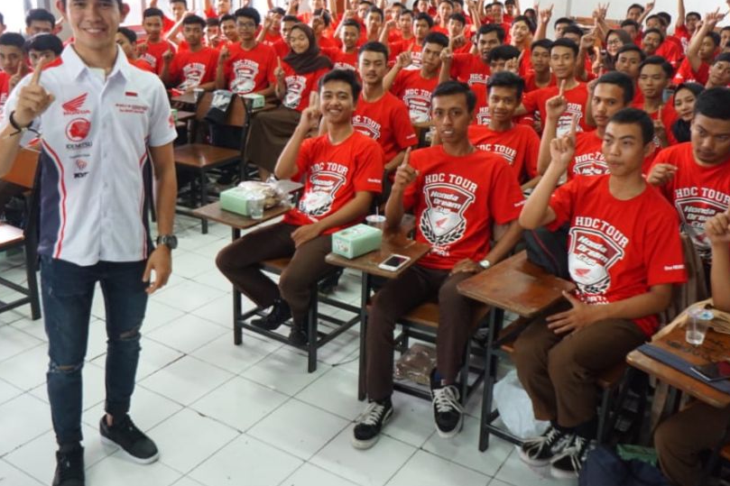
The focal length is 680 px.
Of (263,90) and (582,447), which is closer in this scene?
(582,447)

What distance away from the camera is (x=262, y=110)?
528 cm

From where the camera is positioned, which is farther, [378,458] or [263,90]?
[263,90]

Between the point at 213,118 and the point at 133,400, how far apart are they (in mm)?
2802

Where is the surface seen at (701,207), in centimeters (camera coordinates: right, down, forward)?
(143, -15, 283)

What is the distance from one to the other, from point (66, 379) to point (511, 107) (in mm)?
2386

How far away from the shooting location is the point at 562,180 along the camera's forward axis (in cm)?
319

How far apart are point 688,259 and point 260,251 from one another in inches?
73.4

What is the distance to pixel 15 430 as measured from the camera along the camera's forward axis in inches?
109

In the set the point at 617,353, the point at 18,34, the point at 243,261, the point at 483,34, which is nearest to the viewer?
the point at 617,353

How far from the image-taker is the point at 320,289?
13.0 ft

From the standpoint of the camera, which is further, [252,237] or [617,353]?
[252,237]

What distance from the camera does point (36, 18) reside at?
5.33m

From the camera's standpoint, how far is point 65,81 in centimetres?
205

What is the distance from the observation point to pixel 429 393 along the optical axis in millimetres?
2993

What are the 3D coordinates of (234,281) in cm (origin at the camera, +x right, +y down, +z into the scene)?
(-63, 18, 330)

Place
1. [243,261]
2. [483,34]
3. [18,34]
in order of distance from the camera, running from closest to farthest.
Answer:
1. [243,261]
2. [18,34]
3. [483,34]

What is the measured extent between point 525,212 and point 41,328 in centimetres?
251

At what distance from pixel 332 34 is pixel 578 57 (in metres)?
3.52

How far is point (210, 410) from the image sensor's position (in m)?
2.95

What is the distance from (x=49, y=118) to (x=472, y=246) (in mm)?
1723

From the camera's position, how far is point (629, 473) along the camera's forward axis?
2130 millimetres

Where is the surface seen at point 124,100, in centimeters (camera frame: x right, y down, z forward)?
(-75, -45, 213)
